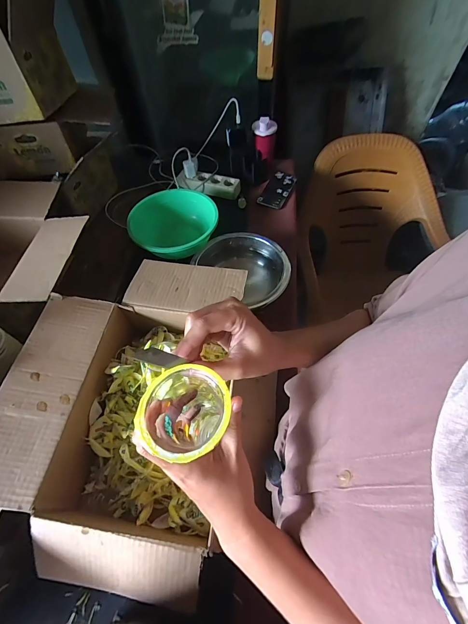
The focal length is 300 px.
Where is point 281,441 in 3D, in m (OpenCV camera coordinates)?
(0.065, 0.179, 0.411)

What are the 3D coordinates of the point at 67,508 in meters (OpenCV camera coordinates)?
(-0.270, 0.319, 0.482)

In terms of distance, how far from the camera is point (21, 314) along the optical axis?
0.633 m

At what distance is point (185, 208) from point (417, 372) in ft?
2.466

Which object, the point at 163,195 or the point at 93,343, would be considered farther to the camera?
the point at 163,195

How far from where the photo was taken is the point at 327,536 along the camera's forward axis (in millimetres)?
223

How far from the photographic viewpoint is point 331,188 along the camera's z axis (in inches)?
45.38

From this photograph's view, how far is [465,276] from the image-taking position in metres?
0.230

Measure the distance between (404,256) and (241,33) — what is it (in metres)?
1.238

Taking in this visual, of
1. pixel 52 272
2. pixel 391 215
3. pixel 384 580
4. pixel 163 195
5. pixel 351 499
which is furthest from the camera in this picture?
pixel 391 215

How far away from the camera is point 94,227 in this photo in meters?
0.807

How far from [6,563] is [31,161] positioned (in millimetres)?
864

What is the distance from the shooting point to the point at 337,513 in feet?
0.723

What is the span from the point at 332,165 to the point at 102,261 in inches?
35.14

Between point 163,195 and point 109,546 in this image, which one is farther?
point 163,195

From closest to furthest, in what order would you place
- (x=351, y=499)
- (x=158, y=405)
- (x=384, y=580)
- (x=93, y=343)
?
(x=384, y=580), (x=351, y=499), (x=158, y=405), (x=93, y=343)

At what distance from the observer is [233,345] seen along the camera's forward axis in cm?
26.7

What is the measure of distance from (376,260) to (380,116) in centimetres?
87.1

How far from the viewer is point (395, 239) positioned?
123.7cm

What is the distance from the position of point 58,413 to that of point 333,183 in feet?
3.780

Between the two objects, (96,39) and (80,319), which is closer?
(80,319)

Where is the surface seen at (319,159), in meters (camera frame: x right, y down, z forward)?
(0.312, -0.556, 1.082)

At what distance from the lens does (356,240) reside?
49.40 inches
